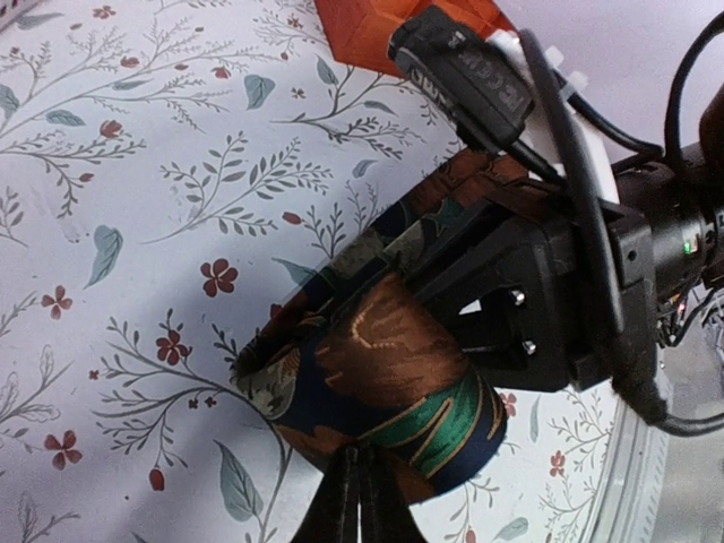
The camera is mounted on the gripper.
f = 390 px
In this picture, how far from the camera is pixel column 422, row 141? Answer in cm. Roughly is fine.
~26 centimeters.
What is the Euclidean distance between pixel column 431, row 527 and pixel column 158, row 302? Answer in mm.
~156 millimeters.
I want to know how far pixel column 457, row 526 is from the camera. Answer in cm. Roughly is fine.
~16 centimeters.
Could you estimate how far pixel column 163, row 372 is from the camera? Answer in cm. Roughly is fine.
~13 centimeters.
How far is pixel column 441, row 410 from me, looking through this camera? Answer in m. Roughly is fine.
~0.09 meters.
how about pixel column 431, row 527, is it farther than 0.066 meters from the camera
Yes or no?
Yes.
